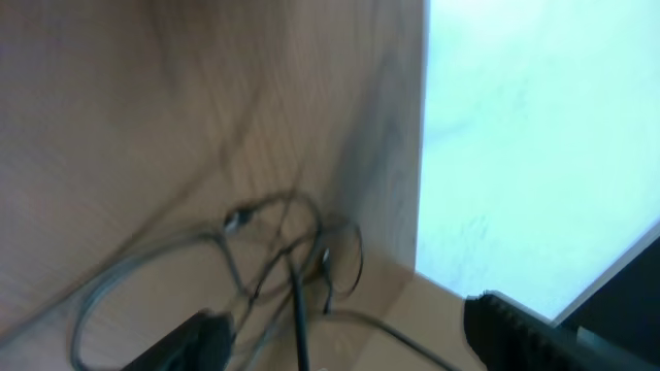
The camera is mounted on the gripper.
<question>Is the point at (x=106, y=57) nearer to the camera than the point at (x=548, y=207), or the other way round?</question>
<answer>The point at (x=106, y=57)</answer>
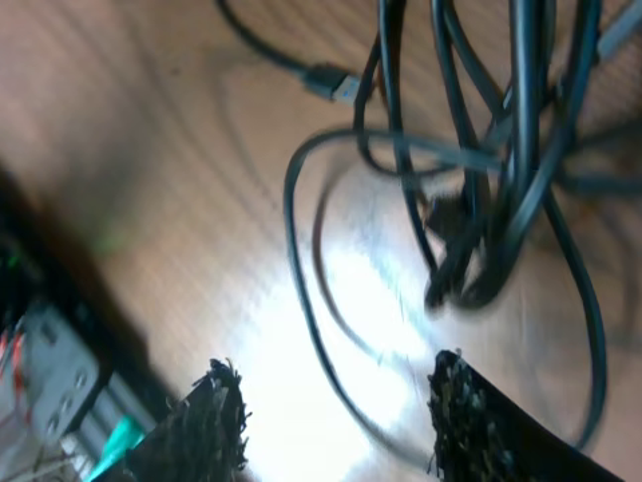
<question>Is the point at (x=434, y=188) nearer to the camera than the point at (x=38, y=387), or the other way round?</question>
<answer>The point at (x=434, y=188)</answer>
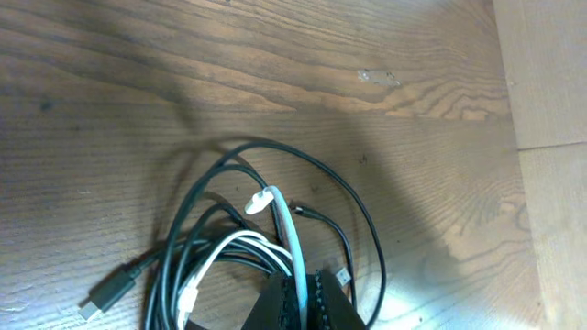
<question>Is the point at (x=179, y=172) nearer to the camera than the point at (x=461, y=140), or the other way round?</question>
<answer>The point at (x=179, y=172)</answer>
